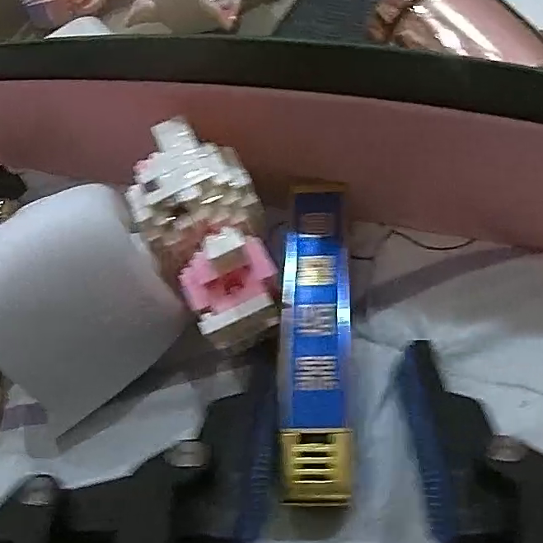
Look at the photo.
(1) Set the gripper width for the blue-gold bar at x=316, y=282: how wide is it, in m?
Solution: Just about 0.015 metres.
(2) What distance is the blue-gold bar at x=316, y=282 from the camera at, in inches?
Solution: Somewhere near 4.5 inches.
